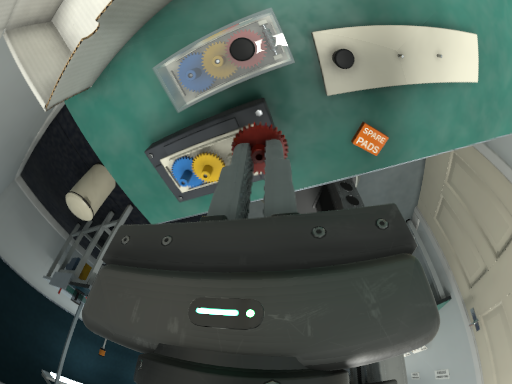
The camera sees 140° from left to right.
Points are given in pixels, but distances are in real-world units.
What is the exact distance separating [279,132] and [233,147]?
36mm

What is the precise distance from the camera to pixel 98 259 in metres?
1.053

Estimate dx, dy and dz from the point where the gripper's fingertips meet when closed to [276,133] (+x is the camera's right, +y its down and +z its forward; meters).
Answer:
(0.012, -0.013, -0.008)

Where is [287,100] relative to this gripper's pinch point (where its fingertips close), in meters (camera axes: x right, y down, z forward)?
(0.034, -0.078, 0.074)

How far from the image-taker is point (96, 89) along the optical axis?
210 millimetres

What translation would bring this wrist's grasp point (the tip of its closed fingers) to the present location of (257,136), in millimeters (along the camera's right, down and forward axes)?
(-2, -11, -6)

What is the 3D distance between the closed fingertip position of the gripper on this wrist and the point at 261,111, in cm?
8.1

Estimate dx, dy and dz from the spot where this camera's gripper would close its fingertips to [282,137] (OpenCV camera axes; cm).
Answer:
(1.6, -1.0, -0.7)

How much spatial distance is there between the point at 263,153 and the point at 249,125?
22mm

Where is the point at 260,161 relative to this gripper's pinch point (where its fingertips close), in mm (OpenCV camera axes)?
(0, 7, -4)

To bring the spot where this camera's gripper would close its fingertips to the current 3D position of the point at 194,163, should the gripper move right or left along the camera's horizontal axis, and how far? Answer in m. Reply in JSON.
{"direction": "left", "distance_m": 0.076}

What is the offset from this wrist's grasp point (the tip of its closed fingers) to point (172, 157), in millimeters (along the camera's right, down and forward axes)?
(-108, -15, 97)

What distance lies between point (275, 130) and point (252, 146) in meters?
0.021

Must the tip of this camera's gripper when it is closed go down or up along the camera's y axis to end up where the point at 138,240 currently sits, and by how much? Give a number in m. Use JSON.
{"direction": "down", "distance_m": 0.046}

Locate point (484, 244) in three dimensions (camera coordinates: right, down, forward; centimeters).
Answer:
(110.9, 25.5, 54.9)

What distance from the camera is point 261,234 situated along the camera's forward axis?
0.063 m

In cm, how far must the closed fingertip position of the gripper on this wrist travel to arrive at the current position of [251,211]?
130.5

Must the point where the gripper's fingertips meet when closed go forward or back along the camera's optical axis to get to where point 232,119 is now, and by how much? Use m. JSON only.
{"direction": "forward", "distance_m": 0.065}

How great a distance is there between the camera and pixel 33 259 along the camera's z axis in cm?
136.3

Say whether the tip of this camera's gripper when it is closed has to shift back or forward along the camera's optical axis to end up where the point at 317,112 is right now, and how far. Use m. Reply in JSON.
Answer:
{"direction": "forward", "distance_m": 0.081}
